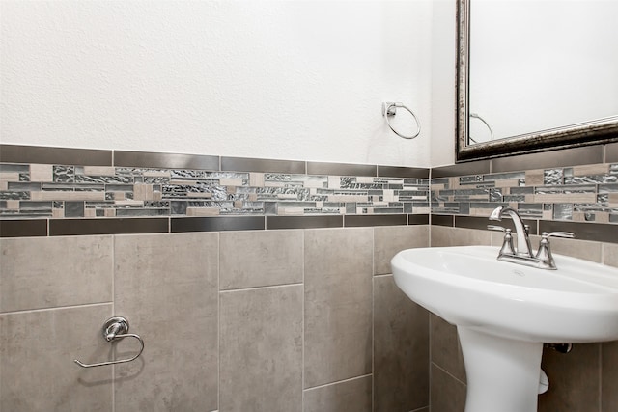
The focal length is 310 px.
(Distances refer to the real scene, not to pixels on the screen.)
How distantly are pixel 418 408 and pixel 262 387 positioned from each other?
71 centimetres

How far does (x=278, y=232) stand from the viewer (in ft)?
3.66

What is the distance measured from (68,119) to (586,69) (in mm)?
1456

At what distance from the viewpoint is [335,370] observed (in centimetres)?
118

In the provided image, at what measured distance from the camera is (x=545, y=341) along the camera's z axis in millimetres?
590

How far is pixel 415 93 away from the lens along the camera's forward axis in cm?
134

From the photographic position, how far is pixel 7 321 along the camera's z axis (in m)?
0.84

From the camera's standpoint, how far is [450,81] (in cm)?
126

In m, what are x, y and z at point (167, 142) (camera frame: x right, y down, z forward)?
(-0.45, -0.20, 0.99)

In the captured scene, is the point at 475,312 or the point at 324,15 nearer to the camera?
the point at 475,312

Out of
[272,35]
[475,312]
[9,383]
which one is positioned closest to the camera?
[475,312]

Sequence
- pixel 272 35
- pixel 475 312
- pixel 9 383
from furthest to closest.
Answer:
pixel 272 35
pixel 9 383
pixel 475 312

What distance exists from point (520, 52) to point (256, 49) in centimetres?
88

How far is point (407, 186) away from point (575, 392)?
2.70ft

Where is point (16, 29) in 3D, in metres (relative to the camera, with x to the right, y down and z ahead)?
(-0.79, -0.48, 0.85)

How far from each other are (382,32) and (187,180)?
0.97m

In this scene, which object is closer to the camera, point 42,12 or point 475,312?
point 475,312

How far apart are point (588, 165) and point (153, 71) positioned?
1.27 meters

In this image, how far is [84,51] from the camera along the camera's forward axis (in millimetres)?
904

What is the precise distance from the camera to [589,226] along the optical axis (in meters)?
0.83

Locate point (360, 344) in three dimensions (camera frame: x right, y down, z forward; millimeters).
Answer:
(201, 540, 1218)

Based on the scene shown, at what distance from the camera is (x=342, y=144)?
3.98 ft
